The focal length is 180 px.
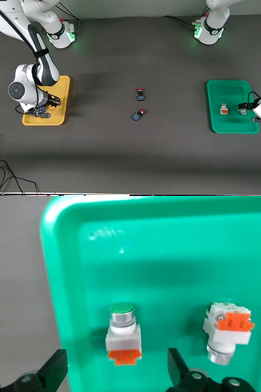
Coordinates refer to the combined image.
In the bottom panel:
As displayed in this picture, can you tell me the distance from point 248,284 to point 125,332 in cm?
14.4

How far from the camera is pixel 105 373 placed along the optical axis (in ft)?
0.75

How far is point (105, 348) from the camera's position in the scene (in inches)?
8.57

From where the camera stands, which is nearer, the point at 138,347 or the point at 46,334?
the point at 138,347

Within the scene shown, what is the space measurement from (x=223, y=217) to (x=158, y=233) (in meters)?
0.07

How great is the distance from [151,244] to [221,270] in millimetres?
81

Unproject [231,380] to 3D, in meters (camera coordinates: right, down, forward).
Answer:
(0.057, 0.049, 0.098)

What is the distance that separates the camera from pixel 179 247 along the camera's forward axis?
181 millimetres

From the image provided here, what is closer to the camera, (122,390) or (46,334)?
(46,334)

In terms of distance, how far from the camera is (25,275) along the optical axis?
0.19 m

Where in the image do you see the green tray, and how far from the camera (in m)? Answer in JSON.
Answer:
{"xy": [172, 252], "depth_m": 0.183}

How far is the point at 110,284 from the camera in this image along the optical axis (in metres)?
0.19

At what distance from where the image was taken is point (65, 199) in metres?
0.14

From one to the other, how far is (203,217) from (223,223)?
0.86 inches

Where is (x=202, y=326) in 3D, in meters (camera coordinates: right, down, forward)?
(0.086, 0.039, 0.208)

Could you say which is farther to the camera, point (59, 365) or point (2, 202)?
point (2, 202)

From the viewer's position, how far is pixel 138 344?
0.608 ft

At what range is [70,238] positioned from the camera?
17.0 cm
